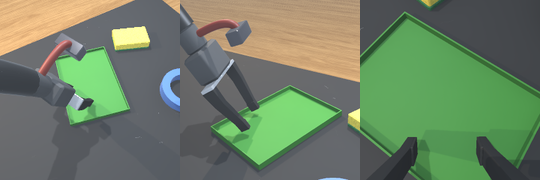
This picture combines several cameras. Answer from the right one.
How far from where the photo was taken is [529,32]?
0.213m

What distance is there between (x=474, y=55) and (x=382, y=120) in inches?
5.06

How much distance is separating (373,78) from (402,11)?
106mm

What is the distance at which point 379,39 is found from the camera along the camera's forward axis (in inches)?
7.49

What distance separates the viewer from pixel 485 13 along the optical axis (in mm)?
222

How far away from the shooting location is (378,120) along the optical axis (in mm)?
165

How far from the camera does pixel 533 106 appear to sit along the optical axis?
17.6cm

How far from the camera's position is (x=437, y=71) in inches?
7.33

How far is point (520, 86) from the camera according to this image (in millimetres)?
183

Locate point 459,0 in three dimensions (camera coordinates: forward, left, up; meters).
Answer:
(0.228, -0.013, 0.129)

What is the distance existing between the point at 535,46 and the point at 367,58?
214 millimetres

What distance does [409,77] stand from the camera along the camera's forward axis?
18.3cm

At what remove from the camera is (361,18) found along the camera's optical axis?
0.213 metres

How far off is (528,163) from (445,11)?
0.700 ft

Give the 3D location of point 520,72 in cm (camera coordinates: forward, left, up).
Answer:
(19.3, -8.5, 2.1)

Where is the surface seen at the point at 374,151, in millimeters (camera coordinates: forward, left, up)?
(157, 79, -63)
